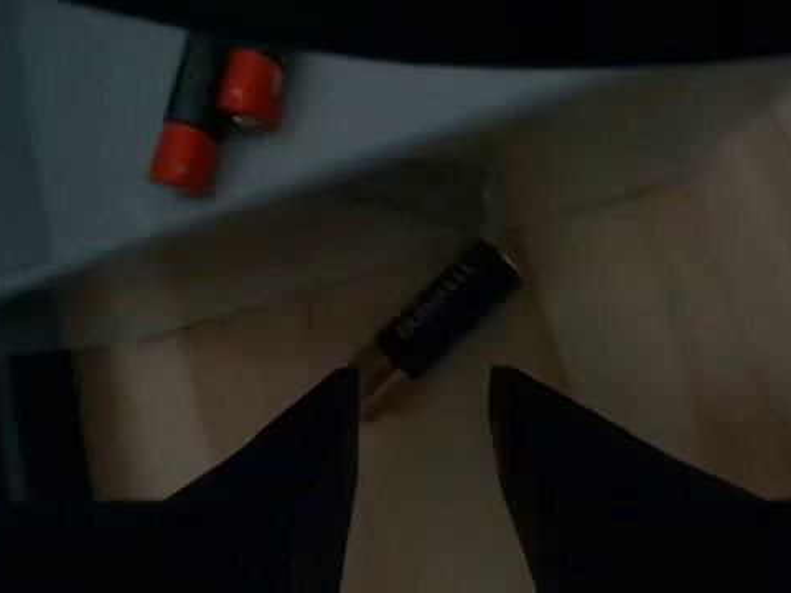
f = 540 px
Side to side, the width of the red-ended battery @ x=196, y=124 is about 16 millimeters.
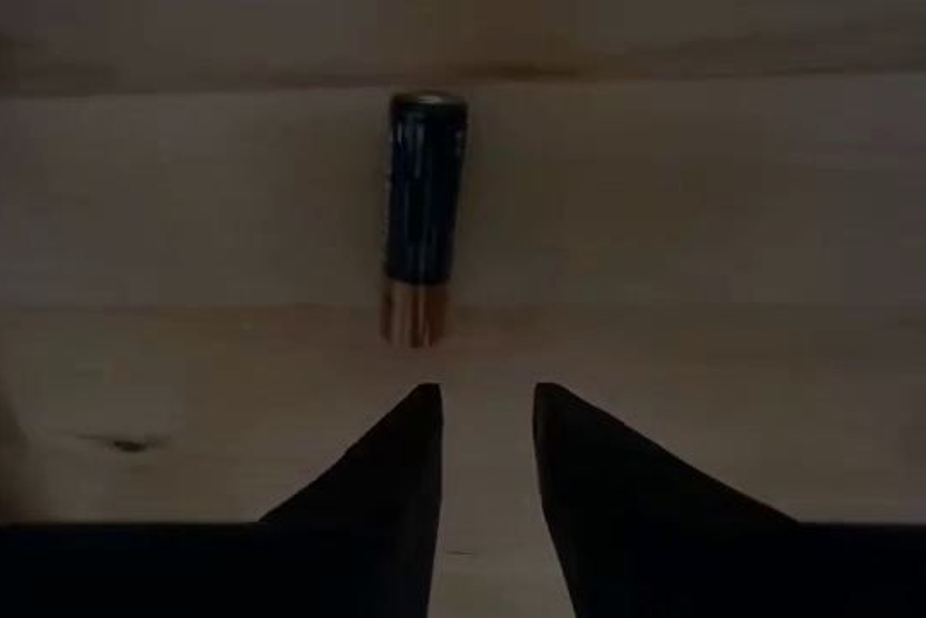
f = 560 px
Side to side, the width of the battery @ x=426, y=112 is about 13 millimeters.
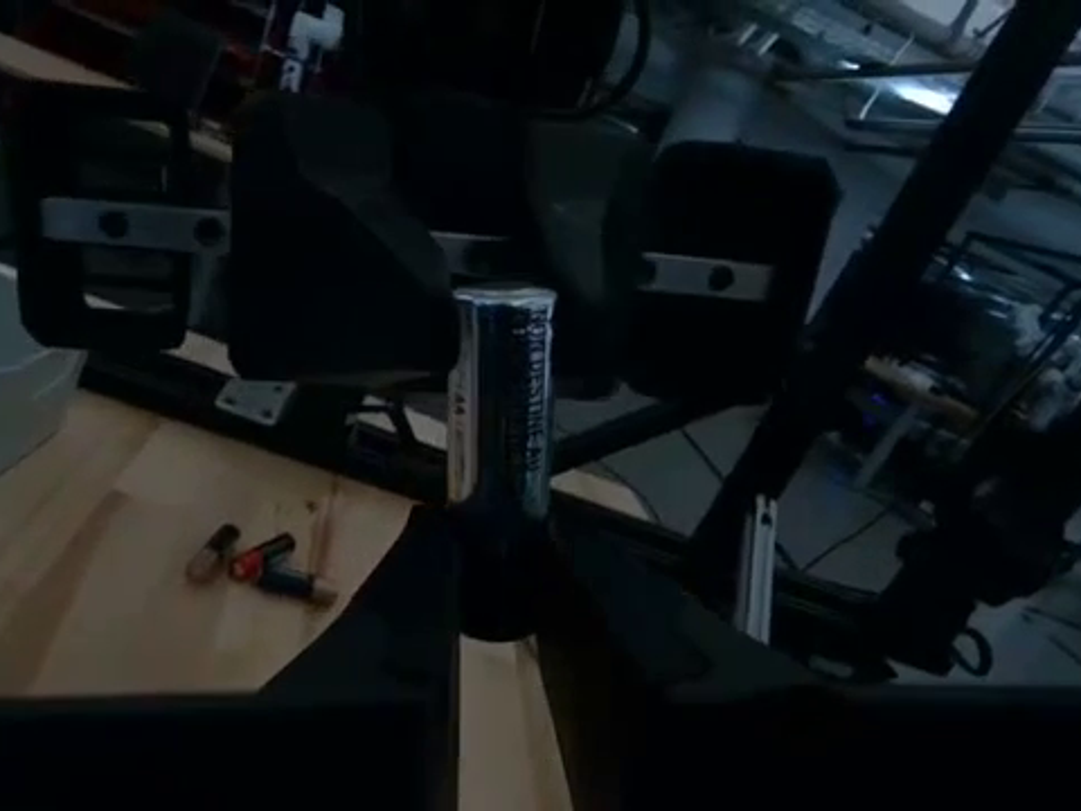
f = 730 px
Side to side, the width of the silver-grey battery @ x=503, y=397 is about 13 millimeters.
